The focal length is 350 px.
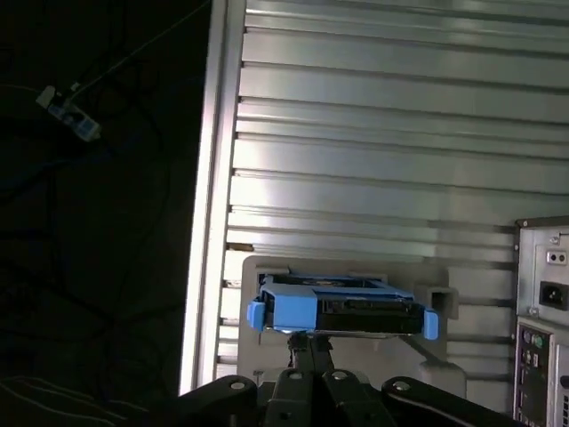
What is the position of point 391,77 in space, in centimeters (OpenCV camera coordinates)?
(11.9, -15.5, 38.7)

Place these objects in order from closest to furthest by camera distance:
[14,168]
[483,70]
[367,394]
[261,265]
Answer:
1. [367,394]
2. [261,265]
3. [483,70]
4. [14,168]

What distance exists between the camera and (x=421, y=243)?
0.38 metres

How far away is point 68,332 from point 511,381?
1257 millimetres

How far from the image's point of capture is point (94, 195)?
46.26 inches

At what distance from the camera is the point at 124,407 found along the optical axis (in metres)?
1.16

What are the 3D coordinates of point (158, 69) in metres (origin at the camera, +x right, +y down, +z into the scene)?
(-0.436, -0.513, 1.211)

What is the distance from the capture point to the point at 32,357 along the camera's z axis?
1.15m

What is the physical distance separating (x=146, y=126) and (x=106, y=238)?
40.2 centimetres

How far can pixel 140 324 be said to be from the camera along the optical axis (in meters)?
1.16

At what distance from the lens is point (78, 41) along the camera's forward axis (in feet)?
3.93

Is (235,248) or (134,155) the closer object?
(235,248)

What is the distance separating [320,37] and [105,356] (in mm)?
1197

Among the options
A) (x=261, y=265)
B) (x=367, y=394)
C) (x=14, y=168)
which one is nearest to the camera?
(x=367, y=394)

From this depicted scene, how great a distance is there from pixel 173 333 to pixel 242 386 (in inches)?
45.88

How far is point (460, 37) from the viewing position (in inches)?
15.40

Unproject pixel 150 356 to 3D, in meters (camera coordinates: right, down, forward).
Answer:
(-0.445, 0.461, 1.164)

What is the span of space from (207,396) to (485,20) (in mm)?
472

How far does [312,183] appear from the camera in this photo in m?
0.38

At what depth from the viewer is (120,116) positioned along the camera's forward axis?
1.20 m

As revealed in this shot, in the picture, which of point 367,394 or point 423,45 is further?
point 423,45

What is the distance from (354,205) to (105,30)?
4.126 ft

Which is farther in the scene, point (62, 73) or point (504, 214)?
point (62, 73)
